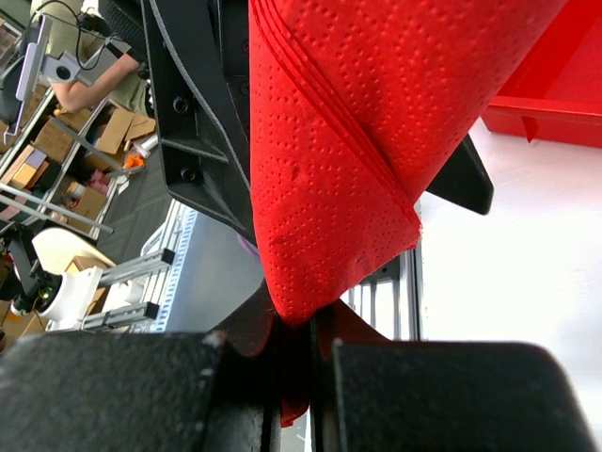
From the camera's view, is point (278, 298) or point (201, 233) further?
point (201, 233)

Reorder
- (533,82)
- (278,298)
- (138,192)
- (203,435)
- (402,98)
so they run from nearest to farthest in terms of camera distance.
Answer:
(203,435), (402,98), (278,298), (533,82), (138,192)

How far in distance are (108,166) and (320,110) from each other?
14.475 ft

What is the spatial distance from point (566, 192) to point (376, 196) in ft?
1.25

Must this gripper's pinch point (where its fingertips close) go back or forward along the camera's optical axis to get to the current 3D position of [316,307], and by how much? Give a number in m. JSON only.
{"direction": "back", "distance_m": 0.054}

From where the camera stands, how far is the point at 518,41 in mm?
61

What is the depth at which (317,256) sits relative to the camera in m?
0.09

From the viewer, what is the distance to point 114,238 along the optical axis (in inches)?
129.26

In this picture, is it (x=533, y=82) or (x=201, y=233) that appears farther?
(x=201, y=233)

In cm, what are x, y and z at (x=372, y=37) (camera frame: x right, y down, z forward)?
(1.2, -3.2, 6.2)

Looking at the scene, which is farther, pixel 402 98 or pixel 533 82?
pixel 533 82

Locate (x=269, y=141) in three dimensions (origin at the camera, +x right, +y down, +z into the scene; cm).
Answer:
(-0.7, -1.7, 7.3)

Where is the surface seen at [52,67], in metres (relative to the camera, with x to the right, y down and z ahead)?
(-0.464, -0.294, 0.676)

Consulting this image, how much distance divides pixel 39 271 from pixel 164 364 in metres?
1.01

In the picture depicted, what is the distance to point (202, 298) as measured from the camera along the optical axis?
64.6cm

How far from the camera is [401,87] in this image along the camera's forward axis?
0.07 meters

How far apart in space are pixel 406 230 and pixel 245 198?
0.06 meters

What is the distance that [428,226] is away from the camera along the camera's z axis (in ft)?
1.46

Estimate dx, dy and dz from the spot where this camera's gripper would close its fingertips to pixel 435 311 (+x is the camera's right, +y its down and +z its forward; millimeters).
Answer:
(145, 73, 242)

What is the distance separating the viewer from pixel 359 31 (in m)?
0.06

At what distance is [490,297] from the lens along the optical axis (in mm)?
365

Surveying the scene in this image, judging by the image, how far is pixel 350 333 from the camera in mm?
78

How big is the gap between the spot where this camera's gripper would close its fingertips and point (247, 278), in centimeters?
46.1

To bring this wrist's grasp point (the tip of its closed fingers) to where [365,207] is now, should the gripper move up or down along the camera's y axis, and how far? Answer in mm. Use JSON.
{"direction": "up", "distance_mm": 22}

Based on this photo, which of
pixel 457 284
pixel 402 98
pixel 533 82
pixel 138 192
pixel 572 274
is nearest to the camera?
pixel 402 98

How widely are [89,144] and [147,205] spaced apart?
1149 millimetres

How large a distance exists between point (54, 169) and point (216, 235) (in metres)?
3.60
